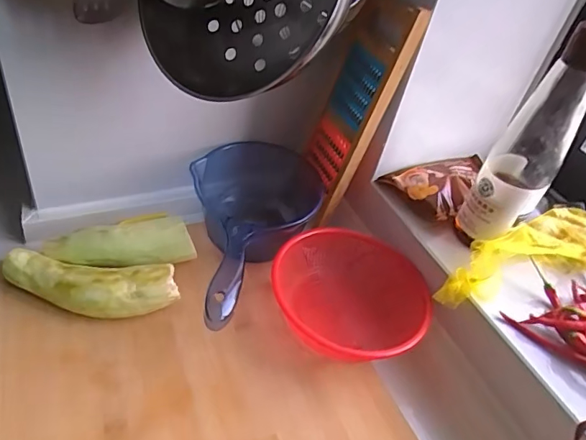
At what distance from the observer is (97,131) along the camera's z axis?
63.6 centimetres

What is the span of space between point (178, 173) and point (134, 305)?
0.25 meters

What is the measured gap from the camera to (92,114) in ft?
1.99

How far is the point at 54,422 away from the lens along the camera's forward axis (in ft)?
1.43

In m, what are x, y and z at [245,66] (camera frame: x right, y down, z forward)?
(-0.049, -0.156, 0.461)

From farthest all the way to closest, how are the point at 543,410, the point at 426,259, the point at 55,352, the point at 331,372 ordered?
the point at 426,259, the point at 543,410, the point at 331,372, the point at 55,352

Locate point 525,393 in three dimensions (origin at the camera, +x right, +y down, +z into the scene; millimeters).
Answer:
(261, 197, 599)

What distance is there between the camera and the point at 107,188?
0.73 meters

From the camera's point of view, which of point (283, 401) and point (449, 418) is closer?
point (283, 401)

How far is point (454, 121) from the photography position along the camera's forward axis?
635 mm

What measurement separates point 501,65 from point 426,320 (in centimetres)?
31.9

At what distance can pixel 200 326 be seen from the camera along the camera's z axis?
534 millimetres

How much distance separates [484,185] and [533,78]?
0.19 m

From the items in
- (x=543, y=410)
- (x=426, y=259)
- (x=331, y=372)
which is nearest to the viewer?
(x=331, y=372)

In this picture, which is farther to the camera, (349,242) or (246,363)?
(349,242)

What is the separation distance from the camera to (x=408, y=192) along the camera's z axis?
24.17 inches

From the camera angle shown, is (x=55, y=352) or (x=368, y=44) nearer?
(x=55, y=352)

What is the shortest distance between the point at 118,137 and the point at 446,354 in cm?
51.9

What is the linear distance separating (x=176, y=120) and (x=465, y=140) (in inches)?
15.43

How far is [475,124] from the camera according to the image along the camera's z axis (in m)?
0.65

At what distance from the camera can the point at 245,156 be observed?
2.231 feet

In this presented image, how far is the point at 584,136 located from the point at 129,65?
581mm

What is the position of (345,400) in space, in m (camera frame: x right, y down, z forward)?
(0.051, 0.188, 0.518)
